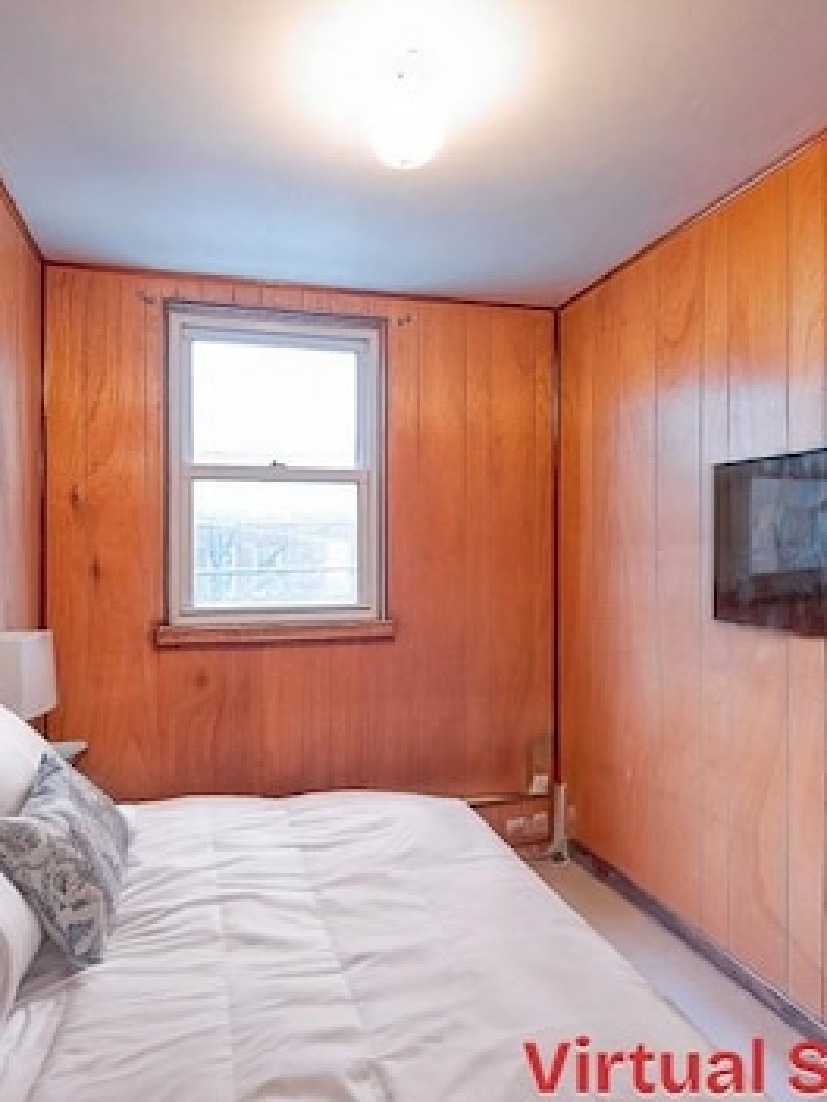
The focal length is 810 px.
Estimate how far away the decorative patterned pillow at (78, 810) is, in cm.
178.1
